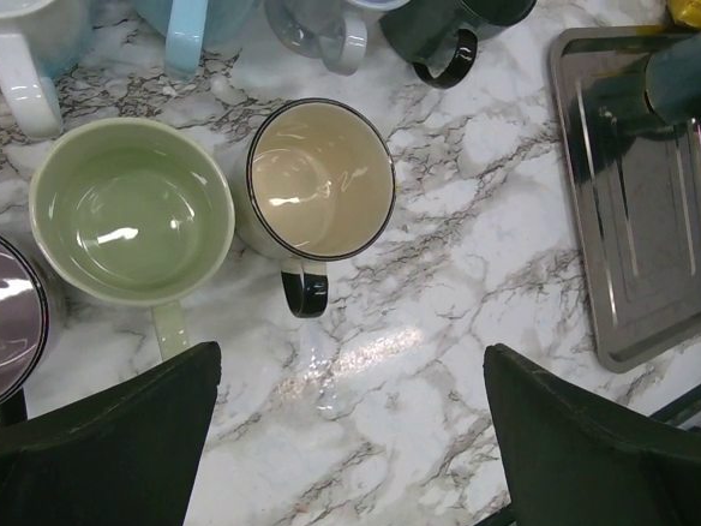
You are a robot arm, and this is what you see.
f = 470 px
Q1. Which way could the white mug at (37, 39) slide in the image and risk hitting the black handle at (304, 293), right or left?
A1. right

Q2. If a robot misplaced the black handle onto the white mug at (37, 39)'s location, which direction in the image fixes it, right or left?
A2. right

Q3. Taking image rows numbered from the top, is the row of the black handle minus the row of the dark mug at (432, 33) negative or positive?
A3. positive

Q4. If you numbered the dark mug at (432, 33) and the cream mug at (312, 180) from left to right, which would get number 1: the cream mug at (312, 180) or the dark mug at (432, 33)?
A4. the cream mug

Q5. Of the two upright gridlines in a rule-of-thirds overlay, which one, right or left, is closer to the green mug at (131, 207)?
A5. left

